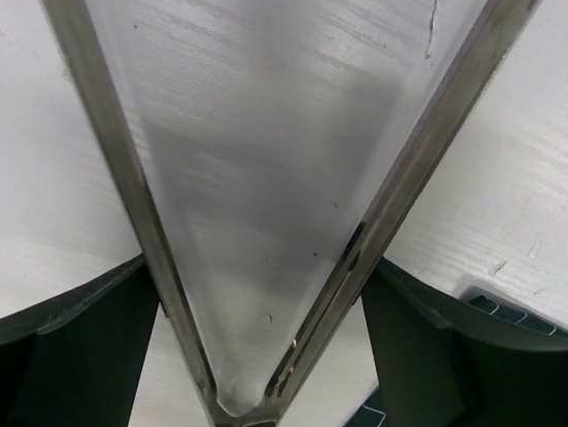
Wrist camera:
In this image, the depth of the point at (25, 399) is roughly 69 mm.
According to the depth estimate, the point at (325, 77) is 122 mm from the camera.
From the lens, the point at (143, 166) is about 133 mm away.
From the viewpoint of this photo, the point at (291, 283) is 155 mm away.
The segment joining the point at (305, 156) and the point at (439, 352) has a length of 75 mm.
